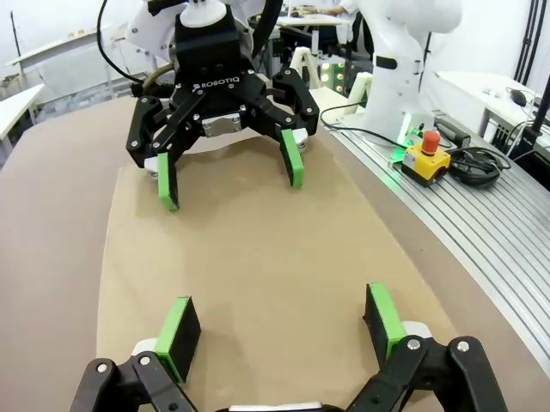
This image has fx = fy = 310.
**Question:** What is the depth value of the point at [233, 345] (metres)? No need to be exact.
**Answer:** 0.13m

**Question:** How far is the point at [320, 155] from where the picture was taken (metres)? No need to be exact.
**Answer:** 0.25m

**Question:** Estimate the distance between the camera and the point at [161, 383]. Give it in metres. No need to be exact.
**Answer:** 0.09m

